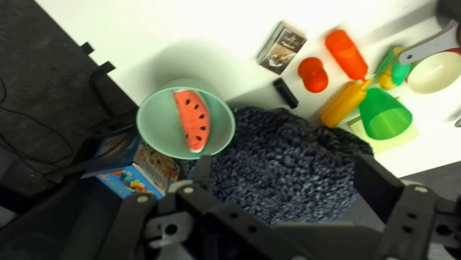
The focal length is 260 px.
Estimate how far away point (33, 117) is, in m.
1.56
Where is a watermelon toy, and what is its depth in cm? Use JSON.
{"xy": [193, 121], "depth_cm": 48.4}
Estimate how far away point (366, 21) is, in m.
0.43
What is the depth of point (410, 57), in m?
0.40
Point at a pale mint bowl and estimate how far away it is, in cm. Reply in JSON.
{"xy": [156, 125], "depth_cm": 49.1}
